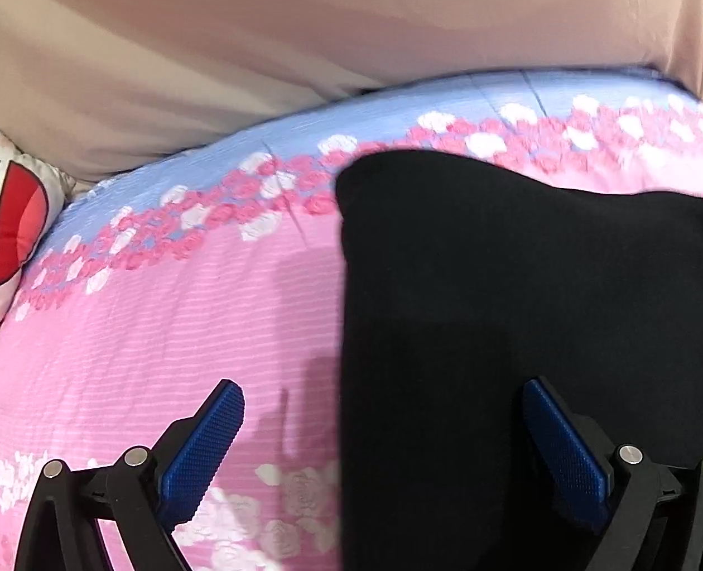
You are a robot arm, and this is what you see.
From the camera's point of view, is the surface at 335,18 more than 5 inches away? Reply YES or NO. YES
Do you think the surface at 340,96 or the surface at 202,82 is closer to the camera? surface at 202,82
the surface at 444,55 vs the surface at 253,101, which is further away surface at 253,101
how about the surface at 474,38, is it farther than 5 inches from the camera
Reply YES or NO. YES
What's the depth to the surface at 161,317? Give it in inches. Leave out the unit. 9.0
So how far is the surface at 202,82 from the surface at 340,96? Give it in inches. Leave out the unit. 6.3
